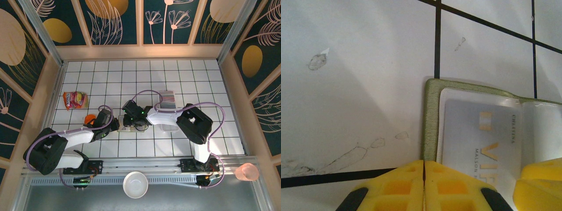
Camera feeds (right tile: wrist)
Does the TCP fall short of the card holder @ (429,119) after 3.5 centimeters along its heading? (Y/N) N
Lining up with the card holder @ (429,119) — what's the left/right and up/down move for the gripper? right 0.3 centimeters, then up 2.3 centimeters
